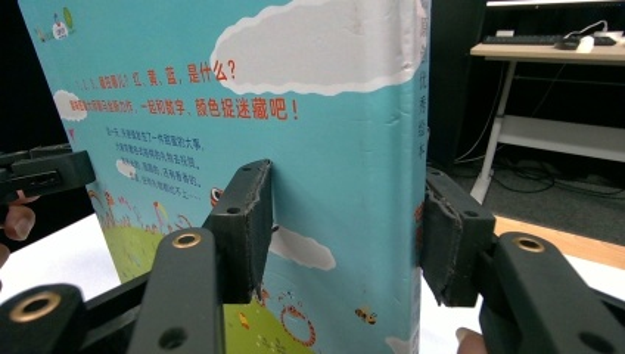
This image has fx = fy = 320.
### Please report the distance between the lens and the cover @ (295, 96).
91 millimetres

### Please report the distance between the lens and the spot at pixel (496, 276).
68 millimetres

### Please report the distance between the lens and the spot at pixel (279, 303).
139 millimetres

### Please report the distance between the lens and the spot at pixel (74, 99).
223 millimetres

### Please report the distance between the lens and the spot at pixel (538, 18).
1491 millimetres

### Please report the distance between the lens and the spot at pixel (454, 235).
75 millimetres

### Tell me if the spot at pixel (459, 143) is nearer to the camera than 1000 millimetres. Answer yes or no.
No

